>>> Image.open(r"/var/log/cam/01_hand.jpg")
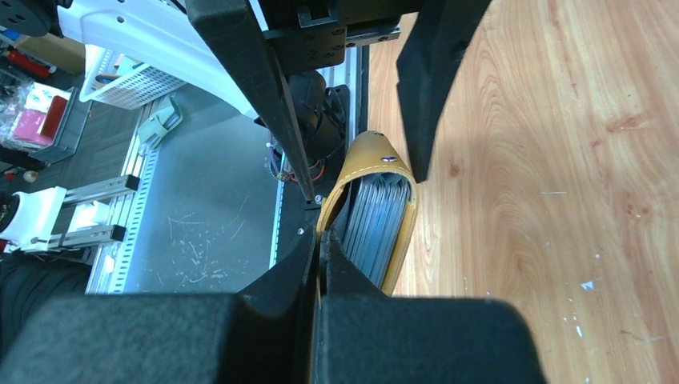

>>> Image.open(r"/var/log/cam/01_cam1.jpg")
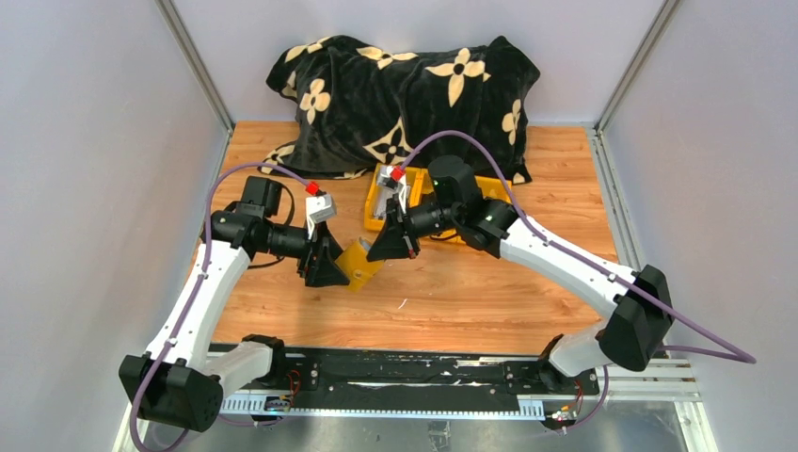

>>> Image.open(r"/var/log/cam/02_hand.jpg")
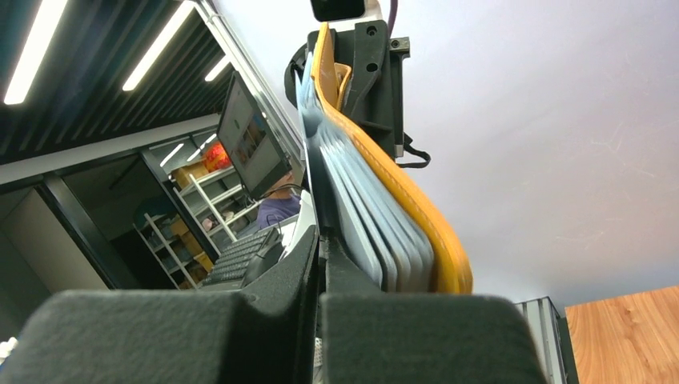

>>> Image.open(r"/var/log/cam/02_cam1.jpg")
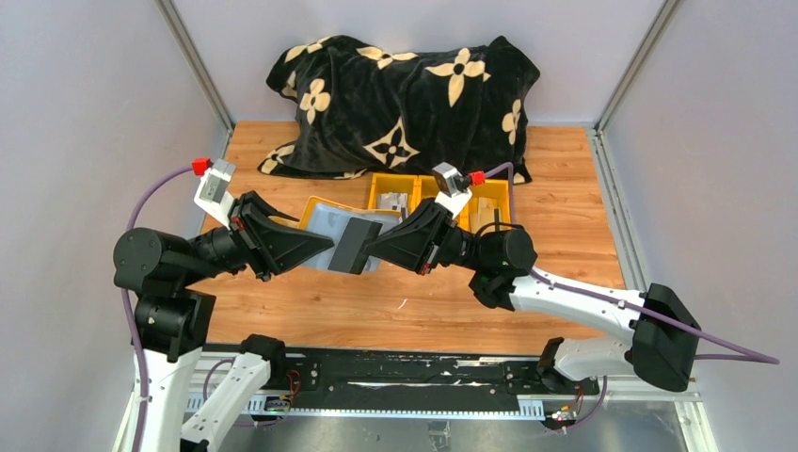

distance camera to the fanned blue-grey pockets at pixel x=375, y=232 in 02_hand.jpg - 11.7 centimetres
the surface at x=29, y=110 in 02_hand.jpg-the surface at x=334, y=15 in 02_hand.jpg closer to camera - the surface at x=334, y=15 in 02_hand.jpg
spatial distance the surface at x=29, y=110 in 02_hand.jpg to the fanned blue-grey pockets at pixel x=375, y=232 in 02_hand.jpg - 377.5 centimetres
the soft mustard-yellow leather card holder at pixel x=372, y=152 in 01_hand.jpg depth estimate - 14.9 centimetres
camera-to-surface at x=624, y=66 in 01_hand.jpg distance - 36.1 centimetres
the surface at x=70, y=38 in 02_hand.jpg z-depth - 245.8 centimetres
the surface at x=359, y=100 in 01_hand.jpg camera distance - 52.0 centimetres
